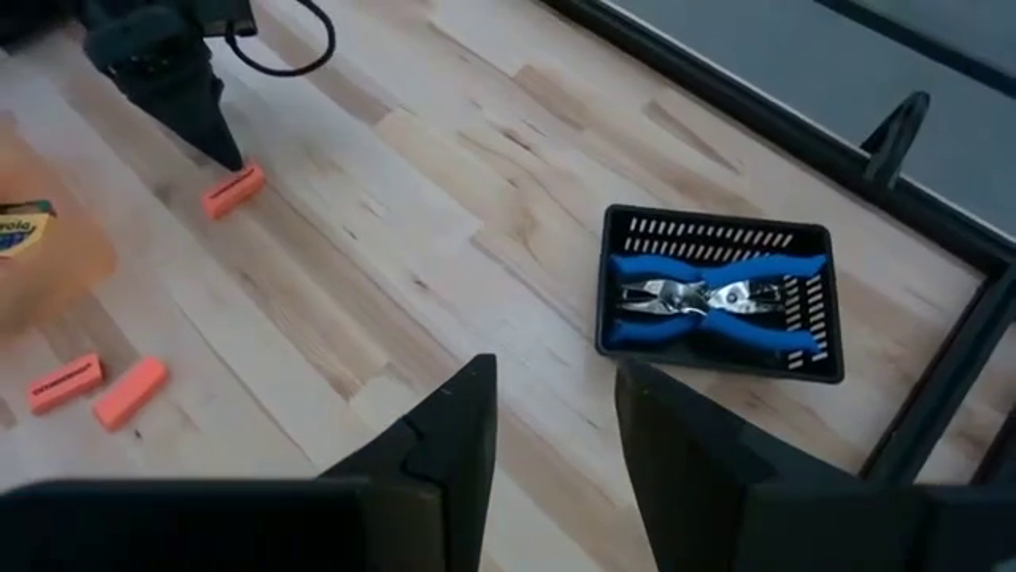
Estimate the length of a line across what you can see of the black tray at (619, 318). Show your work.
Real span ~ 10.7 cm
Edge pixels: (716, 369), (731, 216)
Apparent span = sqrt((731 - 716)**2 + (369 - 216)**2) = 154 px
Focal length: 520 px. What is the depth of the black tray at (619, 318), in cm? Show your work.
Distance = focal length * real span / apparent span = 520 * 10.7 / 154 = 36.1 cm
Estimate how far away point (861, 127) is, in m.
1.471
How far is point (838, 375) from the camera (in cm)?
31.7
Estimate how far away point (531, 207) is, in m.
0.437
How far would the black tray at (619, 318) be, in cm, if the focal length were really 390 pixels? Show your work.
Distance = focal length * real span / apparent span = 390 * 10.7 / 154 = 27.1 cm
